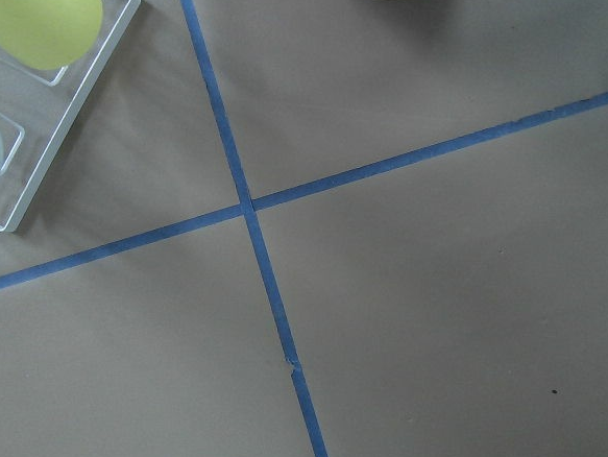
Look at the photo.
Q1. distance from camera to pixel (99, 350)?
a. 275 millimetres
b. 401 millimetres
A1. b

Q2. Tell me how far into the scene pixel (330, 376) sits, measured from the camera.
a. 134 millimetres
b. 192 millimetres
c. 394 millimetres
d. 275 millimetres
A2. c

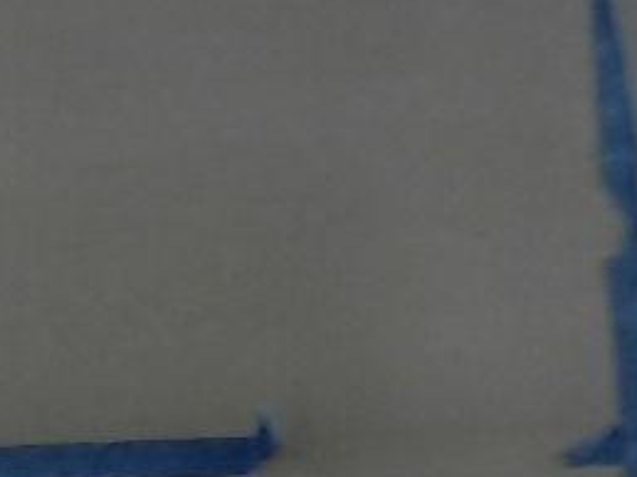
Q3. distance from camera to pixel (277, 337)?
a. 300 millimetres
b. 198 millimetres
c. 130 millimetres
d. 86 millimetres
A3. a

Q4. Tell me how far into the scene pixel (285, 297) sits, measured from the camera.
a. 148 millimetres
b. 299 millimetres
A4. b

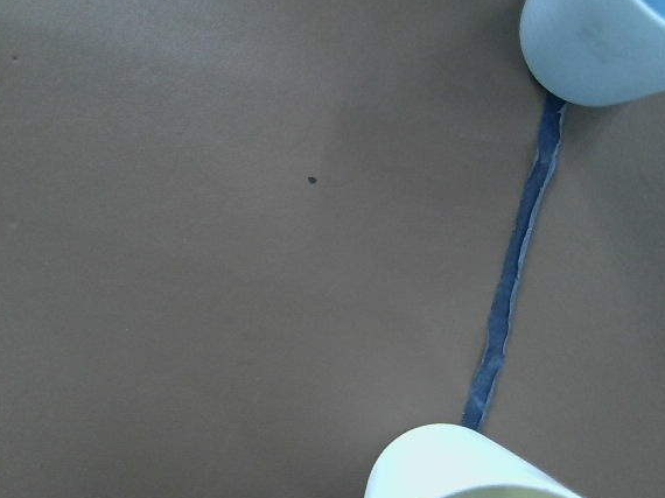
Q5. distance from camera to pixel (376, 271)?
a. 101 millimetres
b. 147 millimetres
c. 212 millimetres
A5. c

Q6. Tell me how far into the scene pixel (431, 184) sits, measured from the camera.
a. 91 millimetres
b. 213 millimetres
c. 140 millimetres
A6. b

